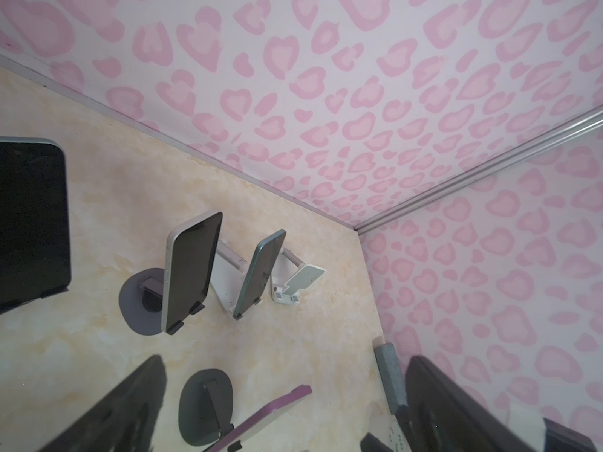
The grey round stand @ (142, 319) right of jaws? Yes or no? no
Taking the white stand @ (288, 286) as the fixed target, in which direction, right or left, must the phone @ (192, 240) travel within the frame? right
Benchmarked against the grey round stand @ (142, 319), is the white stand @ (288, 286) farther or closer from the viewer's standpoint? farther
